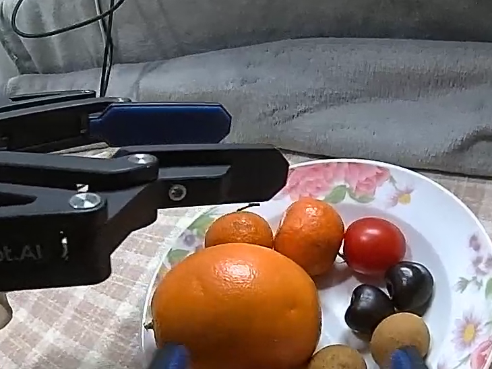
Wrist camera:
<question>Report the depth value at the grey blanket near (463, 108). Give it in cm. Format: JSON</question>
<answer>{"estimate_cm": 24.4}</answer>
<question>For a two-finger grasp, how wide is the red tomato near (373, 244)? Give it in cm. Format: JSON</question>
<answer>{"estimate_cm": 3.2}</answer>
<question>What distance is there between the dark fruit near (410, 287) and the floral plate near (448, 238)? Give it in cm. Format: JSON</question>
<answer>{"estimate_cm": 3.5}</answer>
